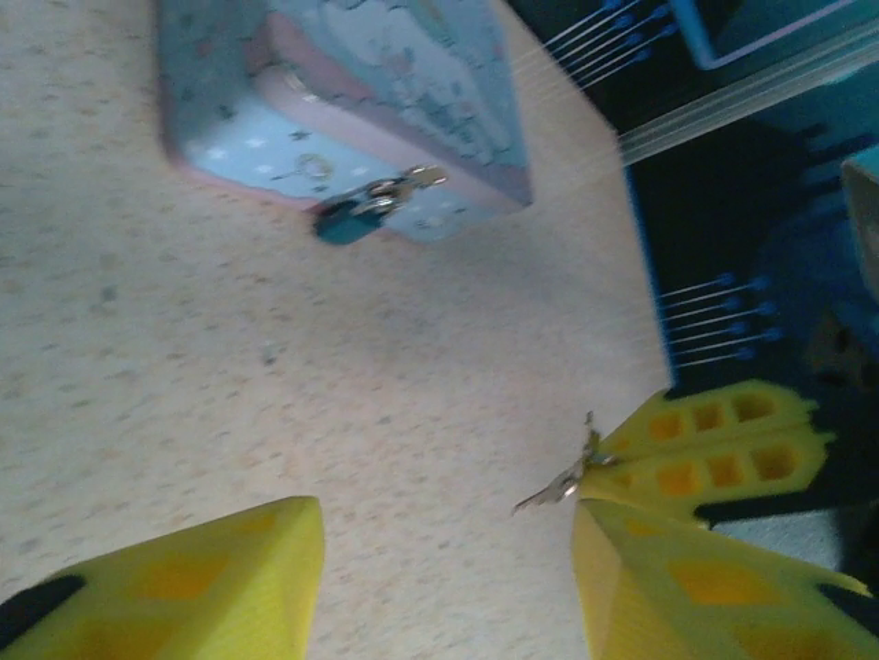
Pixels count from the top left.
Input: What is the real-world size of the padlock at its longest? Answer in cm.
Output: 6.9
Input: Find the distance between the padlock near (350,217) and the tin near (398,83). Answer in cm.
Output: 6.3
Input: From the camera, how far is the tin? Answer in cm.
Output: 21.4
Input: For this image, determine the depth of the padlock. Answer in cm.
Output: 24.7
